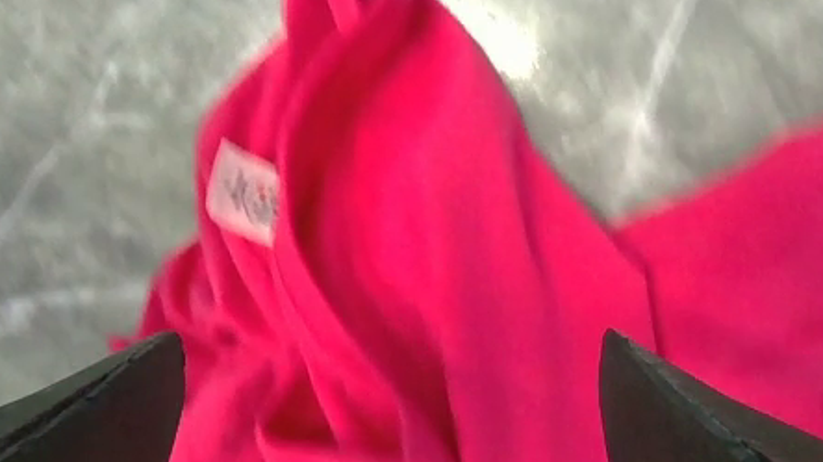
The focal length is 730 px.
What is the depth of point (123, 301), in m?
0.305
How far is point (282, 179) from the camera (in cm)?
22.8
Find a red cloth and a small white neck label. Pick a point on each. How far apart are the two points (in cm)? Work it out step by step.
Red cloth: at (392, 442), depth ≈ 20.5 cm
Small white neck label: at (243, 182), depth ≈ 24.6 cm
Gap in the image plane ≈ 9.3 cm
Depth gap = 24.6 - 20.5 = 4.1 cm
Straight-line distance = √(gap in the image plane² + depth gap²) = √(9.3² + 4.1²) = 10.2 cm
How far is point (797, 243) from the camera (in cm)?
21.3
